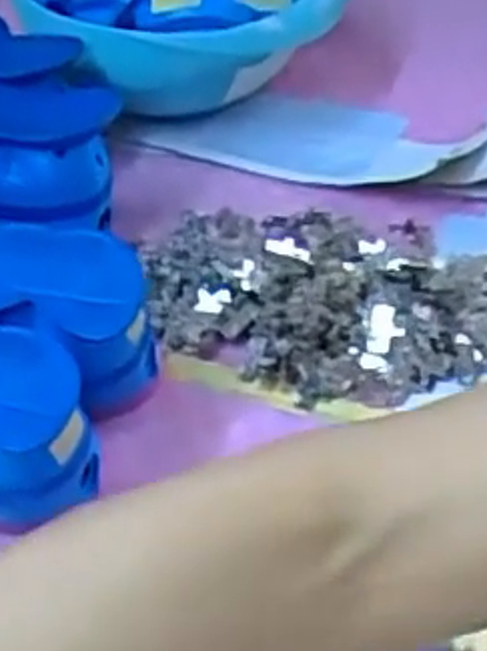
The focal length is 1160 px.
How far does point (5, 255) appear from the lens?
0.51 metres

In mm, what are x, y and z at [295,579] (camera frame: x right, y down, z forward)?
(13, 63, 287)

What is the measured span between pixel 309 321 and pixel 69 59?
0.22 m

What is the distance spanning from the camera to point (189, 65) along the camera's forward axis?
65.3 centimetres

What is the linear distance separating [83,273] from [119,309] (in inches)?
1.06

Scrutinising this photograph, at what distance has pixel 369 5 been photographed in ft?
3.69

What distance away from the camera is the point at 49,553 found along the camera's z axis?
0.29 metres

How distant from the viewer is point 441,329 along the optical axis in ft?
1.86

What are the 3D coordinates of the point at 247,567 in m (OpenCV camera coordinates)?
(0.001, 0.060, 0.286)

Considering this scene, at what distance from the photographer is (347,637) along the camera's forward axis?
0.29m

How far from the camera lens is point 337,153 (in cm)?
67.3

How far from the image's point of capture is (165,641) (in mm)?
288

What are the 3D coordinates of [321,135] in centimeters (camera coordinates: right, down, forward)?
(4.5, -11.2, 68.5)

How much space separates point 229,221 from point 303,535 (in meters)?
0.38

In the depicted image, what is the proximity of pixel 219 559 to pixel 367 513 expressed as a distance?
3.8 centimetres

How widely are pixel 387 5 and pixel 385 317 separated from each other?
65.4 centimetres

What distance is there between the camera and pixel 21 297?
0.49 metres

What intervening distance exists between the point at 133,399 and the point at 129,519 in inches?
10.07
